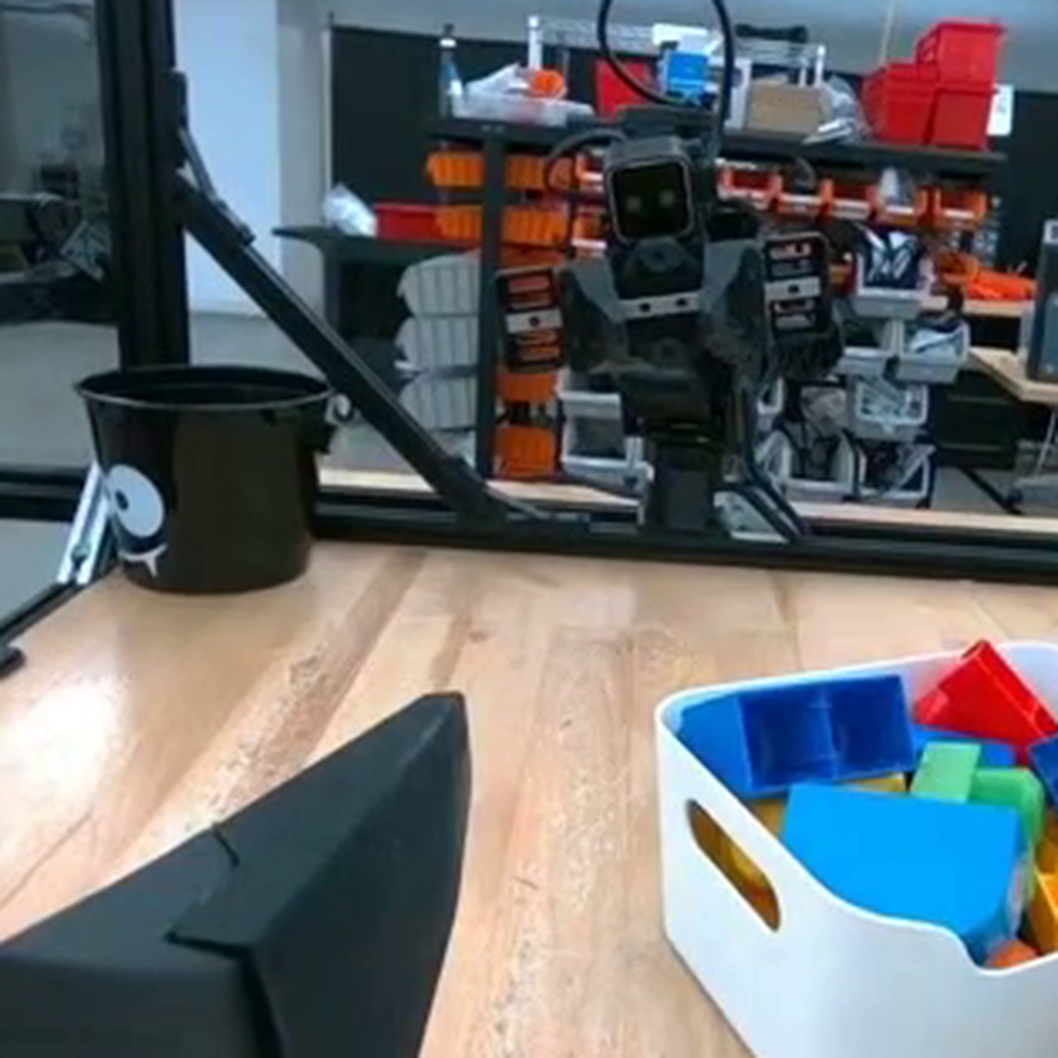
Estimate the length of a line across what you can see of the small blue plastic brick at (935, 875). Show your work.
Physical size ≈ 6.0 cm
Edges: (800, 859), (1024, 887)
Size in the image = √((1024 - 800)² + (887 - 859)²) = 226 px
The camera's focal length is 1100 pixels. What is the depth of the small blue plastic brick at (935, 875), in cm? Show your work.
Depth = focal length · physical size / size in the image = 1100 · 6.0 / 226 = 29.2 cm
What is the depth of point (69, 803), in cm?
42.8
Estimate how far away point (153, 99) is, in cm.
68.5
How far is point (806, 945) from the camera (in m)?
0.286
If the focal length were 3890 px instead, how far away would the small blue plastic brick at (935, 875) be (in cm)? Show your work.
Depth = focal length · physical size / size in the image = 3890 · 6.0 / 226 = 103.3 cm
